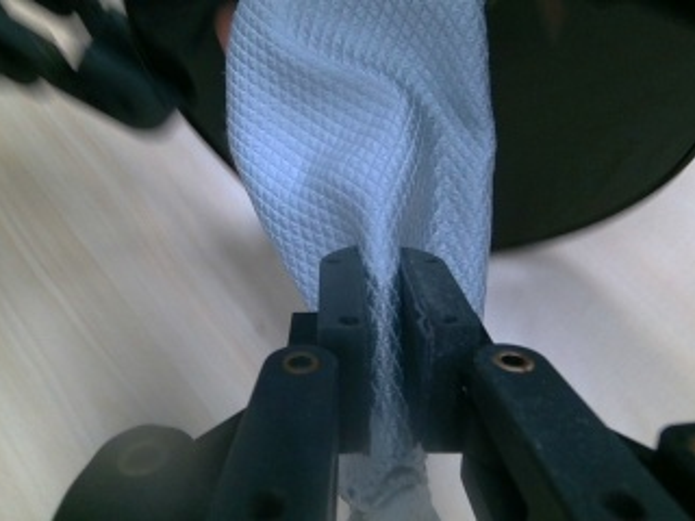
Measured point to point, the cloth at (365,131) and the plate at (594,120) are 9.8 cm apart.
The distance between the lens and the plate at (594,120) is 15.6 cm.
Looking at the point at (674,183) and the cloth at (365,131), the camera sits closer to the cloth at (365,131).
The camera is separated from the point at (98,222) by 24.9 cm.
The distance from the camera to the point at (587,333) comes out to 23.4 cm.
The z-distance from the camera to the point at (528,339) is 23.2 cm.
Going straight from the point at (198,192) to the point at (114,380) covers 10.5 cm.
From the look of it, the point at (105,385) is 22.3 cm from the camera.
